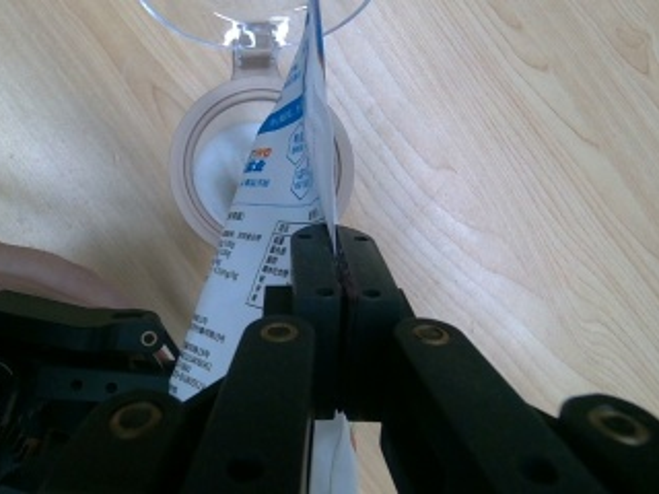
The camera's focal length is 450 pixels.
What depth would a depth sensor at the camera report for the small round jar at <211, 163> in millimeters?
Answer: Approx. 187 mm.
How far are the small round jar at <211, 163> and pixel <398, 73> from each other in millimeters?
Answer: Approx. 165 mm.
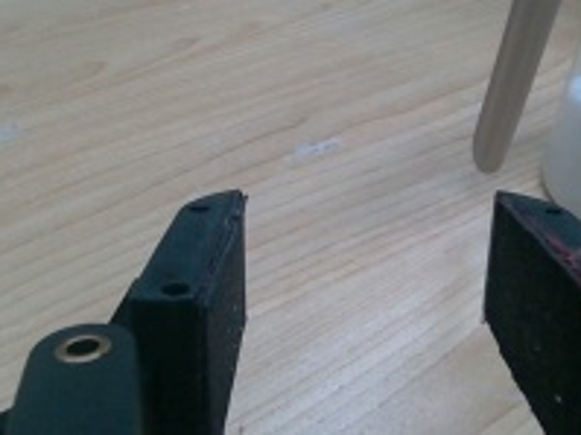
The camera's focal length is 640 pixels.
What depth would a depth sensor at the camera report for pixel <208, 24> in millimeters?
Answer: Approx. 331 mm.
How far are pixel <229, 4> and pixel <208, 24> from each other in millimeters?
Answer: Approx. 30 mm.
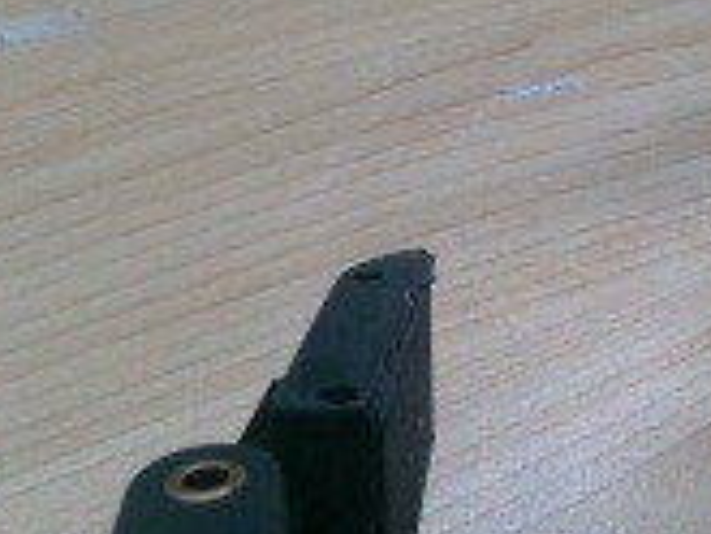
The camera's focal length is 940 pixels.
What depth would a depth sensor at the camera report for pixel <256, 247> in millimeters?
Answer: Approx. 188 mm.
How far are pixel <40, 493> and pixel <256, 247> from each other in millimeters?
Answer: Approx. 60 mm.
